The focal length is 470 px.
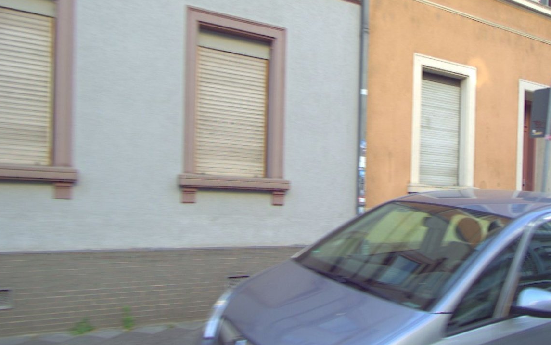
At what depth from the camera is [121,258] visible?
5236mm

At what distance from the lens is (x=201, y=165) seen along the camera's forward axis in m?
5.97

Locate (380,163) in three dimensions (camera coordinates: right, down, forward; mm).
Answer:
(1561, -128, 6938)

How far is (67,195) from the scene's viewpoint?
512cm

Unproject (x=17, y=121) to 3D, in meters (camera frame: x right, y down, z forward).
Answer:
(-2.61, -0.48, 5.16)

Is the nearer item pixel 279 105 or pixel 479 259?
pixel 479 259

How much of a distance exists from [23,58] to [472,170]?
6538mm

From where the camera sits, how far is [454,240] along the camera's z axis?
3722 millimetres

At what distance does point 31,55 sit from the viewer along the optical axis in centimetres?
521

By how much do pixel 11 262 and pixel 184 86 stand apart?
2.52 meters

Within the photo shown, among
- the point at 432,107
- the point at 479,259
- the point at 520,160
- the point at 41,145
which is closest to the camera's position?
the point at 479,259

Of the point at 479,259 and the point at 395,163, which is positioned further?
the point at 395,163

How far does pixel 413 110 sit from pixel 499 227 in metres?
4.95

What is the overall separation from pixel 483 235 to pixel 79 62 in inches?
175

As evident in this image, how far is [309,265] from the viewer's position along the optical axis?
2991 millimetres

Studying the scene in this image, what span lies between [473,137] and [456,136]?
291mm

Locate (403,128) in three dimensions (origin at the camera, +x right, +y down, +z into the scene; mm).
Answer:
(1963, -642, 7155)

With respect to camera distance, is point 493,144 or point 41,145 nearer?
point 41,145

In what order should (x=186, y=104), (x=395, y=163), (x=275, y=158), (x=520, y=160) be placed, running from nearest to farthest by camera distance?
(x=186, y=104)
(x=275, y=158)
(x=395, y=163)
(x=520, y=160)

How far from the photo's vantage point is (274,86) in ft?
20.6

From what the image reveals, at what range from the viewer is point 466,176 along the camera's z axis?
7698 millimetres

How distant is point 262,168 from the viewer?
246 inches

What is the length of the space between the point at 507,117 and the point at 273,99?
4.62 meters
